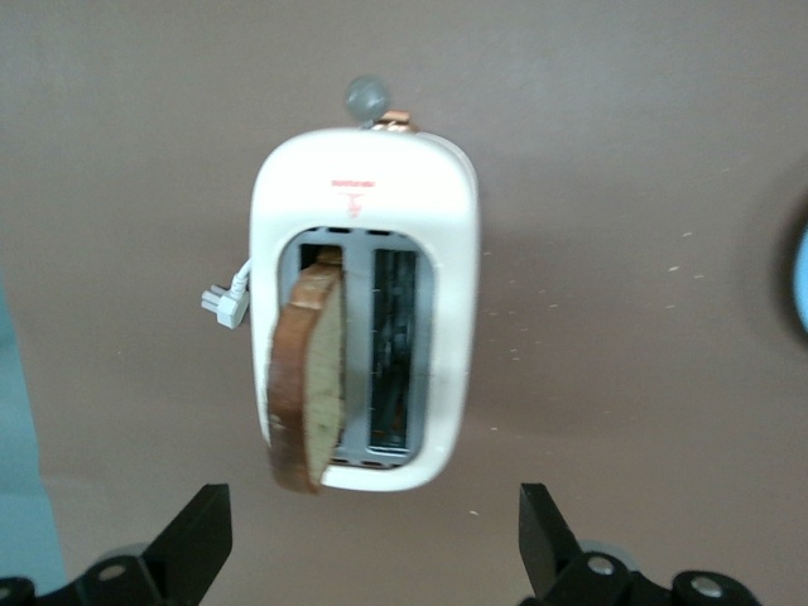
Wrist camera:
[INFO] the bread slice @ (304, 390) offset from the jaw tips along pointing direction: 5.3cm
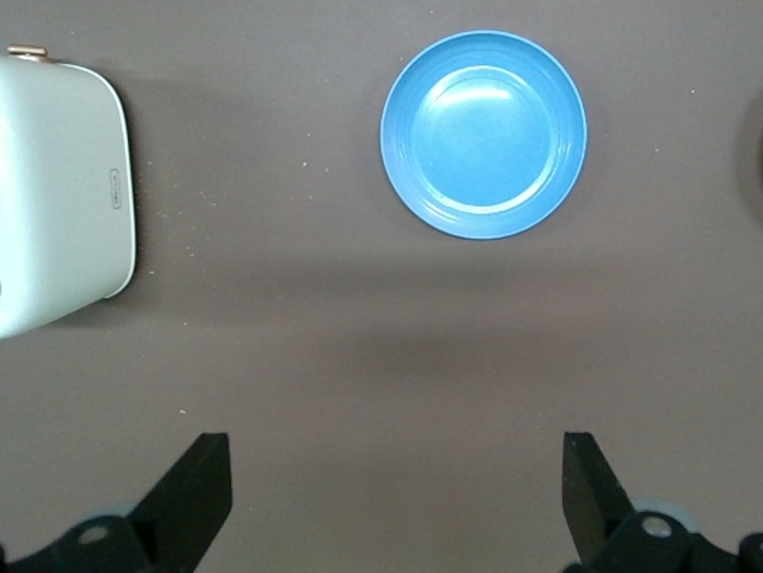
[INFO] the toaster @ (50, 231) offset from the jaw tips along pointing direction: 28.3cm
